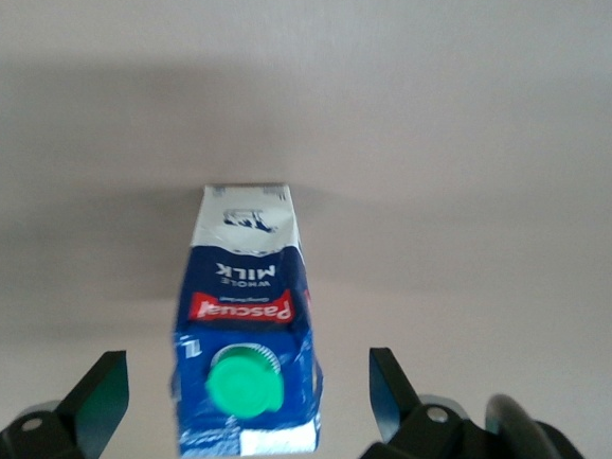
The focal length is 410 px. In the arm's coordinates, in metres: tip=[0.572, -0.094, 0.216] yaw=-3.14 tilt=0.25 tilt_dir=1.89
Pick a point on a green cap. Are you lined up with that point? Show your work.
Green cap: at (246, 378)
Spot straight below the gripper: (242, 213)
Gap right in the picture ≈ -0.002 m
Gap up in the picture ≈ -0.027 m
Picture right, in the arm's axes = (cos(yaw), sin(yaw)) = (cos(-3.14), sin(-3.14)) = (-1.000, -0.002)
Picture up, in the arm's axes = (-sin(yaw), cos(yaw)) = (0.002, -1.000)
Move = gap right * picture right + gap up * picture up = -0.002 * (-1.000, -0.002) + (-0.027) * (0.002, -1.000) = (0.002, 0.027) m
New position = tip + move = (0.572, -0.094) + (0.002, 0.027) = (0.574, -0.067) m
Distance to move = sqrt(0.002^2 + 0.027^2) = 0.027 m
Lined up (within 0.02 m)? 0.027 >= 0.02, so no
